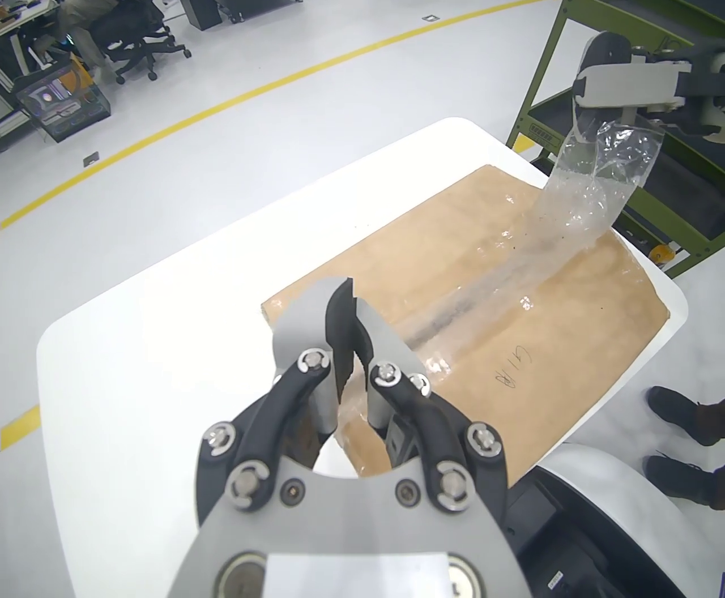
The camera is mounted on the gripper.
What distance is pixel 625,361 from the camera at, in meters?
0.212
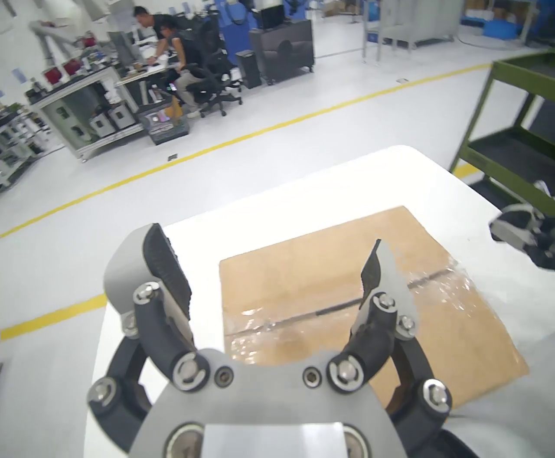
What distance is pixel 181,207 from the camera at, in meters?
1.707
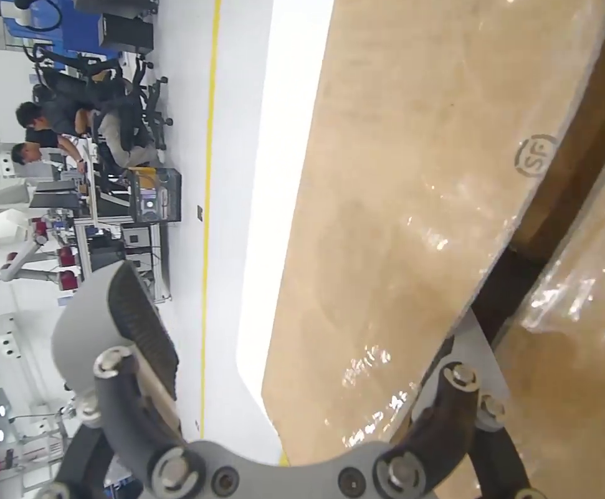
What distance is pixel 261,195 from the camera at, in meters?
0.518
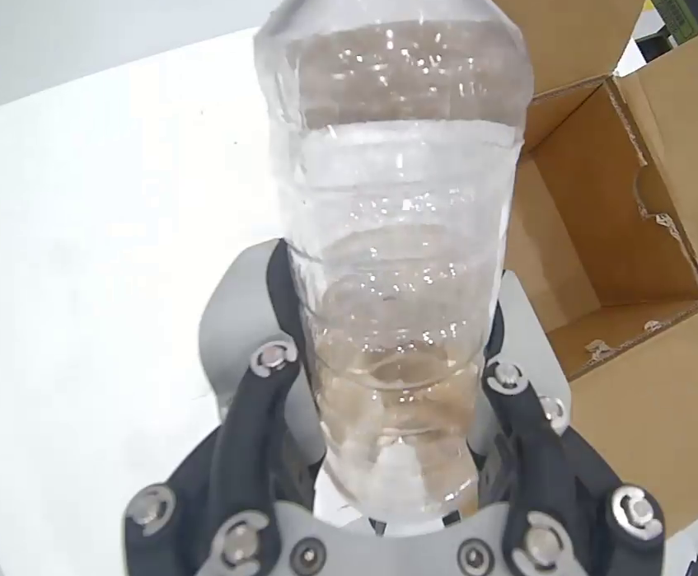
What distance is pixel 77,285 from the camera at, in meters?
0.452
